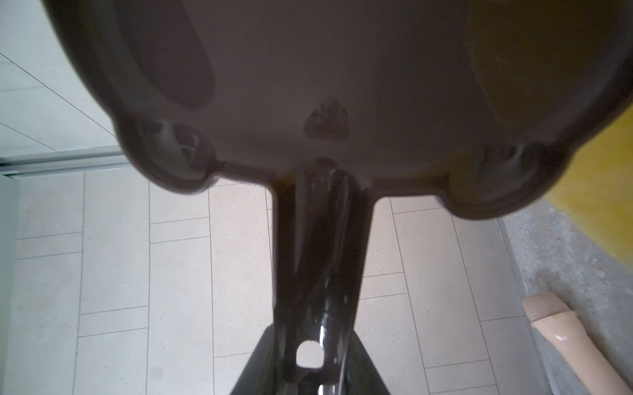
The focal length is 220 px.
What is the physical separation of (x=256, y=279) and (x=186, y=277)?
13.7cm

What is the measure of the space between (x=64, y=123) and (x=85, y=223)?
0.19 m

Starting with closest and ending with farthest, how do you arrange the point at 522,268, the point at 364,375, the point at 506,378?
the point at 364,375 → the point at 522,268 → the point at 506,378

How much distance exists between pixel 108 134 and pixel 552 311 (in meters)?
0.78

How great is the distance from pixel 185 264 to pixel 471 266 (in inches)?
22.33

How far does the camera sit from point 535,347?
0.39 metres

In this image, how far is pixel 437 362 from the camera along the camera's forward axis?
40.0 cm

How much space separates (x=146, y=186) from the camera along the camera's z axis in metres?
0.47

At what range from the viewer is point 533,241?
343 mm

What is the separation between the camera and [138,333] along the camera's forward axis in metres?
0.41

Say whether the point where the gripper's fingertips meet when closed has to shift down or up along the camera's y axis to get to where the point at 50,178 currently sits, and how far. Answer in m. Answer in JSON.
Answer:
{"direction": "up", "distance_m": 0.119}

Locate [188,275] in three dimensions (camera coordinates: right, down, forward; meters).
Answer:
(-0.233, 0.118, 0.436)

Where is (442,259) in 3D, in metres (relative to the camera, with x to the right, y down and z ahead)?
(0.271, 0.092, 0.439)

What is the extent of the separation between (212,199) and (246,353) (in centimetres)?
28.8

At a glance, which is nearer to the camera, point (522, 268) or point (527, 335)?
point (522, 268)

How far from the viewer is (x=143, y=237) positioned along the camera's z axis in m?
0.45

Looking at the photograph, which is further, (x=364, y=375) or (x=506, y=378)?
(x=506, y=378)

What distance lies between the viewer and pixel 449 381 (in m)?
0.39

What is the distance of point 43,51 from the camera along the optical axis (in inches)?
10.96

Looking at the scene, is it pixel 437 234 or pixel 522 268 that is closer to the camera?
pixel 522 268

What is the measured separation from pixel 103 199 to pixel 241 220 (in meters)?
0.30

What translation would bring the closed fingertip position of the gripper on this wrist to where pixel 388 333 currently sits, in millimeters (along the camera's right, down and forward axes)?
(154, 164, 318)

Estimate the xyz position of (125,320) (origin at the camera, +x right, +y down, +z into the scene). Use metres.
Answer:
(-0.343, 0.193, 0.417)

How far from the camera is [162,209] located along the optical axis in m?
0.46

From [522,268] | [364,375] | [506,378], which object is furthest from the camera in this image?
[506,378]

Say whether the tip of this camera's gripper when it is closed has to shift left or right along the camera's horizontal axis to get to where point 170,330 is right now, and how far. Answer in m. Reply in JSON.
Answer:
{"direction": "left", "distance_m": 0.253}

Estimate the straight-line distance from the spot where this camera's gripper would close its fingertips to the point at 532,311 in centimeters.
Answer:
39.3
